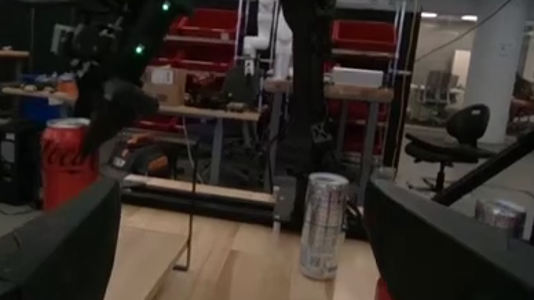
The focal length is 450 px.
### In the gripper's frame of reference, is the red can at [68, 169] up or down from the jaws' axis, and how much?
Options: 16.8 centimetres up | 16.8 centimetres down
16.8 centimetres down

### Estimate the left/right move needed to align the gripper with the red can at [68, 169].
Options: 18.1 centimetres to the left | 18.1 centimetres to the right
18.1 centimetres to the left

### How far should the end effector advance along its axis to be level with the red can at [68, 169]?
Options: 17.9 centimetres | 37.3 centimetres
37.3 centimetres

